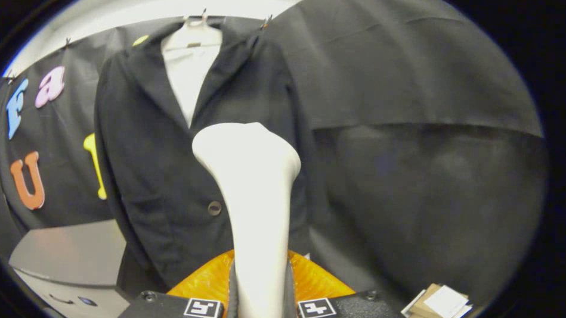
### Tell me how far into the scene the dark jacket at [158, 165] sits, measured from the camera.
0.283 m

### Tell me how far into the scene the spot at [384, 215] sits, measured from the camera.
0.519 m

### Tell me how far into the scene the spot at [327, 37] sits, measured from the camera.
0.550 m

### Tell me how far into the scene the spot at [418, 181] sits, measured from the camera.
0.422 m

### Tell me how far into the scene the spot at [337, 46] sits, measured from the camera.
0.527 m

